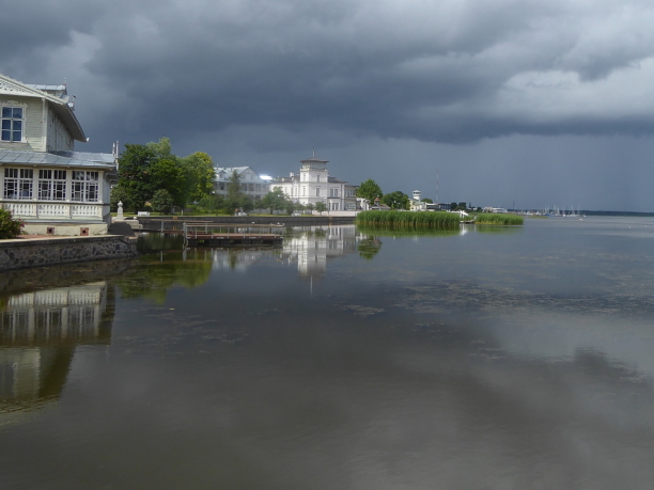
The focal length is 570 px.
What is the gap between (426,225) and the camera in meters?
73.4

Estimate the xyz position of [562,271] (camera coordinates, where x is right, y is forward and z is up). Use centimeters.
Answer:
(988, 2402, -112)

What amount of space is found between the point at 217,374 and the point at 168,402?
133 cm

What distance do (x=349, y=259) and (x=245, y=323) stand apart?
15.8 m

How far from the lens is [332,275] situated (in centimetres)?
2116

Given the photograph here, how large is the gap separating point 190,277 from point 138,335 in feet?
30.1

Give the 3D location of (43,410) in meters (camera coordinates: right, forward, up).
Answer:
(-3.55, 7.05, -2.07)

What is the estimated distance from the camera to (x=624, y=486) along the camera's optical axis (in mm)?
5645

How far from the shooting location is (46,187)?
25049 mm

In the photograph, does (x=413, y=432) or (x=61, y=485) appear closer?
(x=61, y=485)

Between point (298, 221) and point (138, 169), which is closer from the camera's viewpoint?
point (138, 169)

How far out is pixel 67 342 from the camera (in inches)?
406

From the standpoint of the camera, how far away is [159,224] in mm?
53290

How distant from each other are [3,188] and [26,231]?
2355mm

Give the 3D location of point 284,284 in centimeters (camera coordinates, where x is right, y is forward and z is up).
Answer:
(-139, 1871, -131)

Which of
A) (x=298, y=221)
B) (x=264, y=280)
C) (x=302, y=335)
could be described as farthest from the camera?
(x=298, y=221)

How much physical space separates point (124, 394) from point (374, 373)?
3727mm

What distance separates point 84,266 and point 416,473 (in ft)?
61.6

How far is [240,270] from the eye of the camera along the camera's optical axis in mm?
22488

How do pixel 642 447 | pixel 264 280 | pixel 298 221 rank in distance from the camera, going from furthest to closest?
pixel 298 221 → pixel 264 280 → pixel 642 447

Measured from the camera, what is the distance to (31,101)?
26.2m

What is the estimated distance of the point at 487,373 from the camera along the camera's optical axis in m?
9.08

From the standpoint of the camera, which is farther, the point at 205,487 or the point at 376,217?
the point at 376,217
